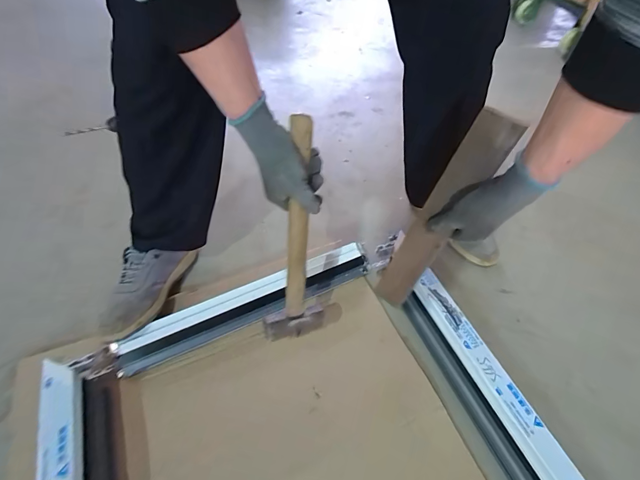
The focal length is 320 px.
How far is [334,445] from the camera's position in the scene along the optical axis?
598mm

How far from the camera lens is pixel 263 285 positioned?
2.277 feet

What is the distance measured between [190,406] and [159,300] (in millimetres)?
215

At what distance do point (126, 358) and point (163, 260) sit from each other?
19.6cm

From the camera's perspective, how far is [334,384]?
0.659 m

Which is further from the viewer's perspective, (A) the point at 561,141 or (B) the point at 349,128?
(B) the point at 349,128

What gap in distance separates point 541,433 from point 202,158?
71.2 cm

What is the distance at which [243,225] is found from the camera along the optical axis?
3.284 feet

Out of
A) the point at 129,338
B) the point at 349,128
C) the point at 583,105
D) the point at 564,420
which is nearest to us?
the point at 583,105

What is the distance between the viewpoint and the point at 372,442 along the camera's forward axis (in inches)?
22.44

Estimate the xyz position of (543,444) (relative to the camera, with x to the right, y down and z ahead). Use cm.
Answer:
(33.8, 31.0, 48.6)

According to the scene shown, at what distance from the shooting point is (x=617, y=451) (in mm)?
748

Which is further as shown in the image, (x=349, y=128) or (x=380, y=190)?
(x=349, y=128)

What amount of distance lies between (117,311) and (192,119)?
379 mm

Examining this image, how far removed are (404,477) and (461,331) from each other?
261mm

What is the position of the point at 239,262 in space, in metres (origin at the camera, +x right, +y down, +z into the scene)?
(-0.196, 0.053, 0.779)

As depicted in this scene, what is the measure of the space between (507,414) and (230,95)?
621mm

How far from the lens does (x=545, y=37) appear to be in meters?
2.000

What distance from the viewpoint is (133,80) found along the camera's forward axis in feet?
1.485

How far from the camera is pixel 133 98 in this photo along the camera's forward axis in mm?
461

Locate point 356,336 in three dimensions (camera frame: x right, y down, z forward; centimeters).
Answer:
(7.8, 20.9, 69.2)

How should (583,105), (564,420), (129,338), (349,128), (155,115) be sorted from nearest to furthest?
(583,105) → (155,115) → (129,338) → (564,420) → (349,128)

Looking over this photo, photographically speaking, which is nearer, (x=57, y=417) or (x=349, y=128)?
(x=57, y=417)
